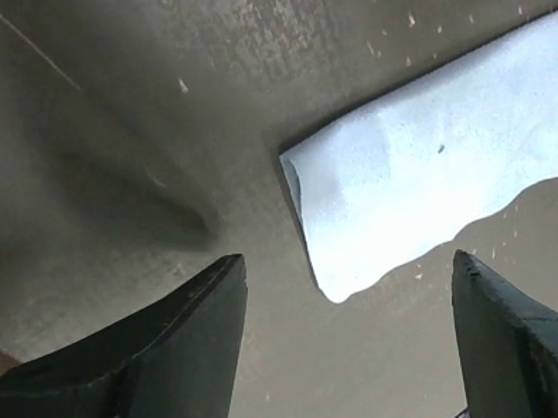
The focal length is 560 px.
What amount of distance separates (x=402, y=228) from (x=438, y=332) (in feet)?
0.254

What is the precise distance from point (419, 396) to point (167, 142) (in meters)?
0.196

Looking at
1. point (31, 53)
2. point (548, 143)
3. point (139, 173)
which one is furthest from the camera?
point (548, 143)

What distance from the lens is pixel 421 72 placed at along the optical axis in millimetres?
158

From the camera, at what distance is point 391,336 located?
0.226m

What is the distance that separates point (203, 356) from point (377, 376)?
0.480 ft

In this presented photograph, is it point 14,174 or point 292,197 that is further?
point 292,197

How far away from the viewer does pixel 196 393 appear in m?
0.106

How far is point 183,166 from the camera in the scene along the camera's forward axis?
138mm

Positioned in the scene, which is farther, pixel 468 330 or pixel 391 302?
pixel 391 302

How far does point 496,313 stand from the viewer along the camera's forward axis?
0.098 metres

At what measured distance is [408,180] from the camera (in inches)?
6.98

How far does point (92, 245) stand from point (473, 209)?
135 mm

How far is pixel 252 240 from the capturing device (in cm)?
16.2

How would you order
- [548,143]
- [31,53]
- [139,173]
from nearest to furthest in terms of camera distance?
[31,53], [139,173], [548,143]

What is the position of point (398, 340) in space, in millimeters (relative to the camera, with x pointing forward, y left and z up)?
(230, -50, -55)

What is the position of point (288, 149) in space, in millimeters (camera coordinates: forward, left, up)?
(151, -3, 16)

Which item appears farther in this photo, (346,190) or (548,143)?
(548,143)

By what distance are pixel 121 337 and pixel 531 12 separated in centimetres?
15.1

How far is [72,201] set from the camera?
131 mm

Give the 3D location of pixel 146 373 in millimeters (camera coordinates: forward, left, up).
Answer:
(82, 19, -23)

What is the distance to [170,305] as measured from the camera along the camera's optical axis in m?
0.109

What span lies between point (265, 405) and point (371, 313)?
0.052 metres
